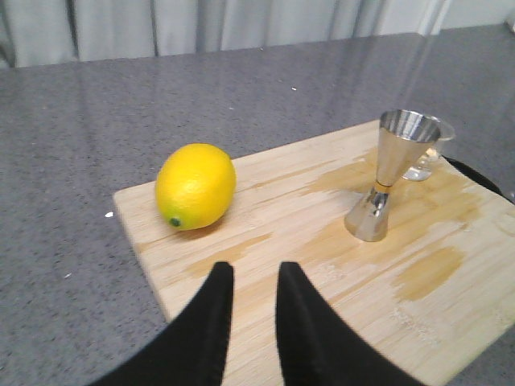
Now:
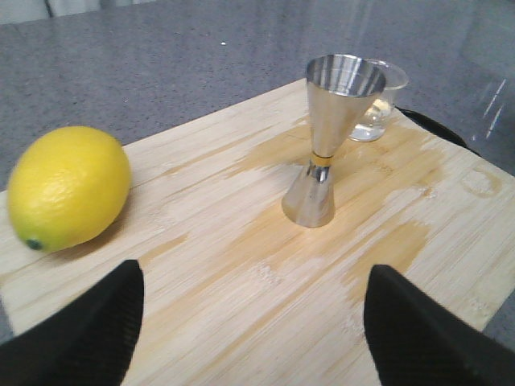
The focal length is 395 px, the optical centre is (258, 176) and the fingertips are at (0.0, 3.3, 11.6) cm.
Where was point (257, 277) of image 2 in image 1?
[324, 271]
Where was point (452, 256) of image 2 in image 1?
[482, 278]
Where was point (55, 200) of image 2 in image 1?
[195, 192]
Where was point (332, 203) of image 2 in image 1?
[386, 225]
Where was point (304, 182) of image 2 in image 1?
[365, 205]
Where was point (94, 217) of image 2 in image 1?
[216, 208]
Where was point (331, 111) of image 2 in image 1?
[396, 150]
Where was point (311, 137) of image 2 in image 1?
[377, 169]
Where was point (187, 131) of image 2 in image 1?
[269, 157]
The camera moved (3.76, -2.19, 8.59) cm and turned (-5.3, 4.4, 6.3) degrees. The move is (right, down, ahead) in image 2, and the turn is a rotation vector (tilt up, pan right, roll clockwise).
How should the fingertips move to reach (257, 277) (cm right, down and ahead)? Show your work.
Same point in image 1: (324, 271)
Lens distortion: small
Corrected for the turn = (324, 271) rotated by (5.3, -4.4, -6.3) degrees = (300, 226)
Disparity in y = 226 - 277 = -51 px
Pixels from centre = 226 - 176 = 50 px
Depth = (focal length * move down - pixels from centre * move ahead) / disparity = (395 * (-2.19) - 50 * 8.59) / (-51) = (-865.05 - 429.5) / (-51) = -1294.55 / (-51) = 25.4 cm
Right of the camera = (x - centre x) * depth / focal length = (257 - 258) * 25.4 / 395 = -0.1 cm
Down from the camera = (y - centre y) * depth / focal length = (277 - 176) * 25.4 / 395 = 6.5 cm
Offset = (right, down, depth) - fingertips = (-0.1, 6.5, 25.4) - (0.0, 3.3, 11.6) = (-0.1, 3.2, 13.8) cm
Between the fingers? no
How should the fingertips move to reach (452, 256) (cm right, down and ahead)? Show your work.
Same point in image 1: (482, 278)
Lens distortion: small
Corrected for the turn = (482, 278) rotated by (5.3, -4.4, -6.3) degrees = (448, 215)
Disparity in y = 215 - 256 = -41 px
Pixels from centre = 215 - 176 = 39 px
Depth = (focal length * move down - pixels from centre * move ahead) / disparity = (395 * (-2.19) - 39 * 8.59) / (-41) = (-865.05 - 335.01) / (-41) = -1200.06 / (-41) = 29.3 cm
Right of the camera = (x - centre x) * depth / focal length = (452 - 258) * 29.3 / 395 = 14.4 cm
Down from the camera = (y - centre y) * depth / focal length = (256 - 176) * 29.3 / 395 = 5.9 cm
Offset = (right, down, depth) - fingertips = (14.4, 5.9, 29.3) - (0.0, 3.3, 11.6) = (14.4, 2.6, 17.7) cm
Between the fingers? no
